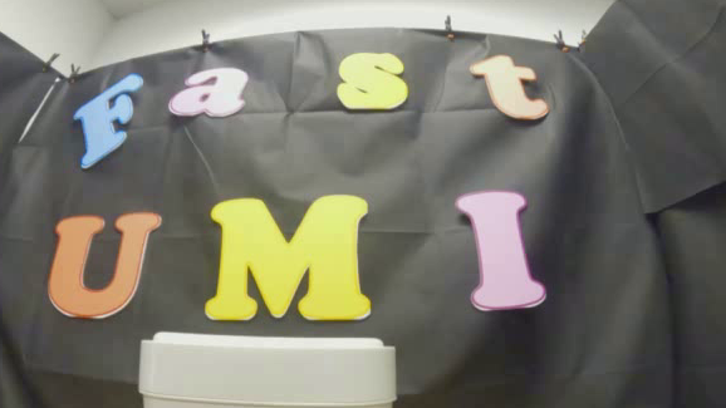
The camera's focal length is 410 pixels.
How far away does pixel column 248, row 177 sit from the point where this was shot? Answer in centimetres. about 91 cm
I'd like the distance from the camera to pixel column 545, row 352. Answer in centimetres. about 73 cm
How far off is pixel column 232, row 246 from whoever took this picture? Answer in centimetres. about 84 cm
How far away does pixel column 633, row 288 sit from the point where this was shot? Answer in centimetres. about 75 cm
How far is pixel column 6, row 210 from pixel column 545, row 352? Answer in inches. about 59 in
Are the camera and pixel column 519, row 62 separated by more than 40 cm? yes
